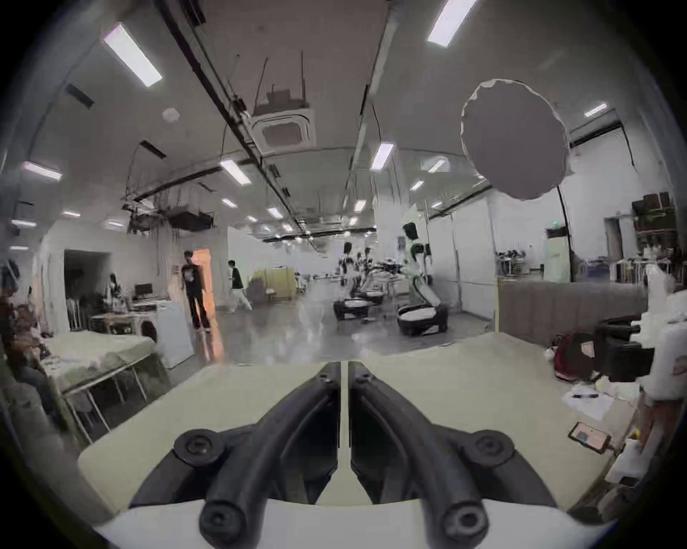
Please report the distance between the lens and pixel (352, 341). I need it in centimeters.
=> 280.0 cm.
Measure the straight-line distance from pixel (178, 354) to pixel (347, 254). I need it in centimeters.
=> 338.4 cm.
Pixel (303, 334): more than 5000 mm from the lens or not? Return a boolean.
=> False
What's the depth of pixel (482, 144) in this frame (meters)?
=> 1.033 m.
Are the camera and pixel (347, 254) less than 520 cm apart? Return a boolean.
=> True
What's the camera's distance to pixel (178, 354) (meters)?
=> 1.950 m.
